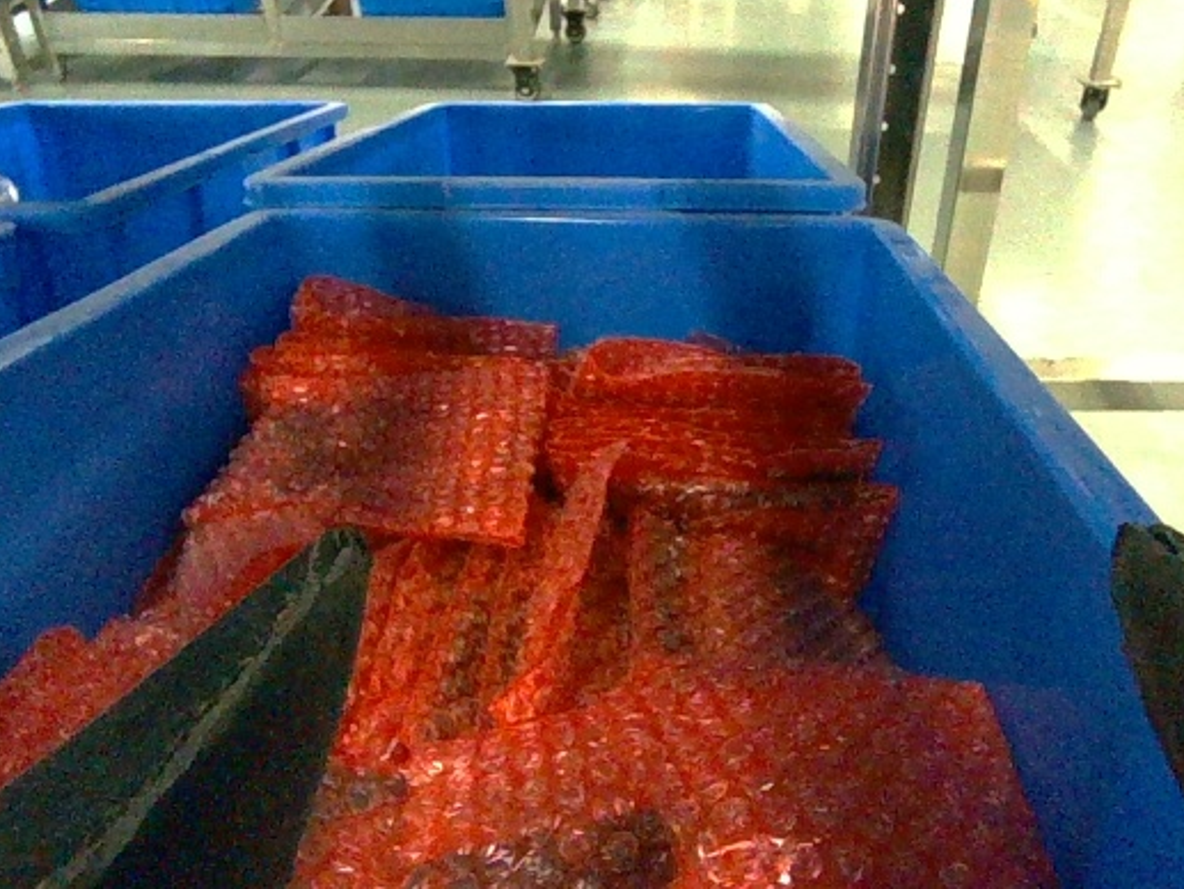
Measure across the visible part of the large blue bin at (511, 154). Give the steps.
True size ≈ 34.9 cm
Endpoints: (306, 153), (835, 158)
Apparent size = √((835 − 306)² + (158 − 153)²) = 529 px
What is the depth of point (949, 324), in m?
0.348
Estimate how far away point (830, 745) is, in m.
0.236
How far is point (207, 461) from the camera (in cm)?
40.9
